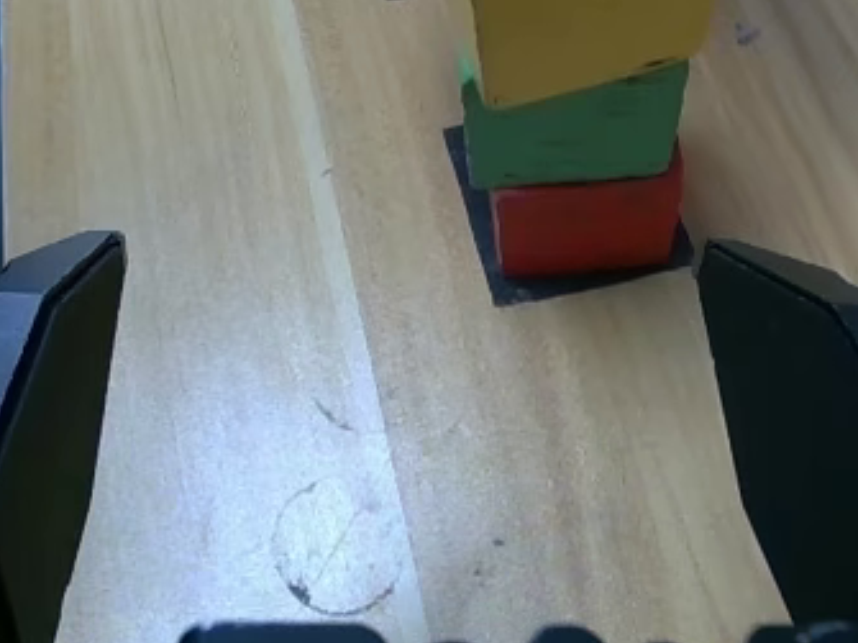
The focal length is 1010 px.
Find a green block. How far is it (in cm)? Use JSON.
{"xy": [610, 131], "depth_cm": 18.9}
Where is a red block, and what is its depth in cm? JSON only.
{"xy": [610, 224], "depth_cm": 21.6}
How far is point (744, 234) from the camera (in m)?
0.233
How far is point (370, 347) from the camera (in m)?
0.237
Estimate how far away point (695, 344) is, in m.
0.222
